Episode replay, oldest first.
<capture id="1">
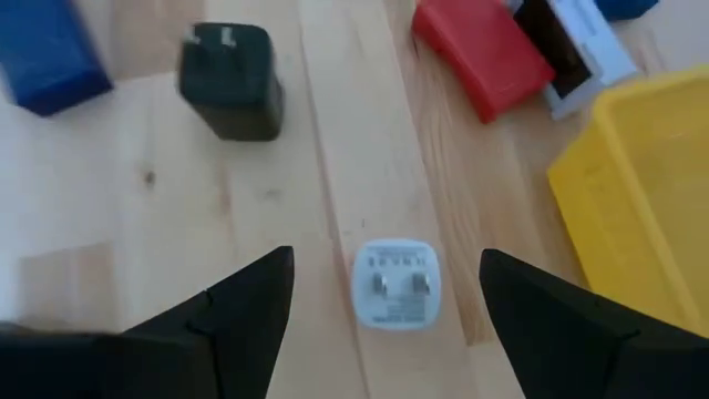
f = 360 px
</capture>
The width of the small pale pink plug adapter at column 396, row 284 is 0.029 m.
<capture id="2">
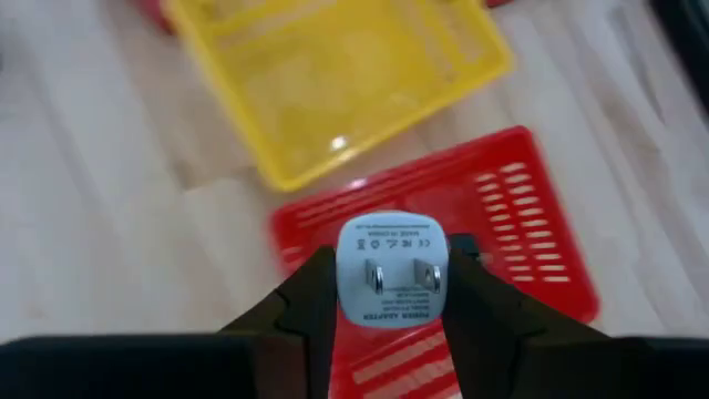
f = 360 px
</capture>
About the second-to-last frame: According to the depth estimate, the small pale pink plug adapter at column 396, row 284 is 0.119 m from the camera.
